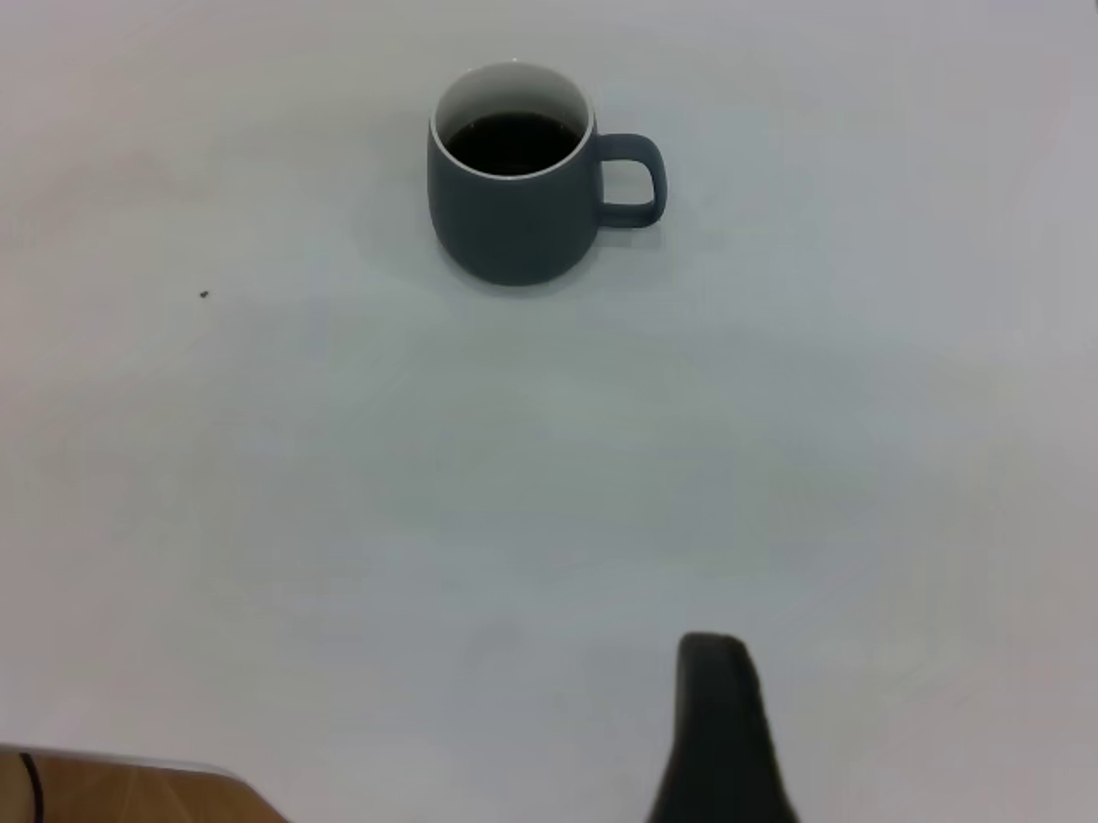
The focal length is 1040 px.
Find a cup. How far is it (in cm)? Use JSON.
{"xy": [517, 230], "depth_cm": 52.1}
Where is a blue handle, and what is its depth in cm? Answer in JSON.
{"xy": [615, 146], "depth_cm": 54.4}
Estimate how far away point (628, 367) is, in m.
0.553
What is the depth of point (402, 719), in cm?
46.5
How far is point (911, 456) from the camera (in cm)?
52.9
